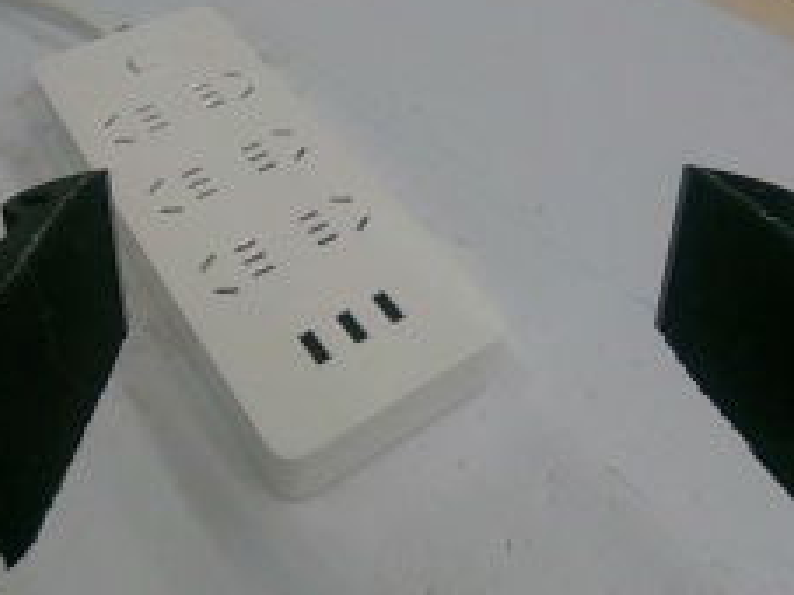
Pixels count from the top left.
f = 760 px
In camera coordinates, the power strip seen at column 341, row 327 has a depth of 23.4cm.
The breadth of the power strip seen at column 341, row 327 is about 8.2cm.
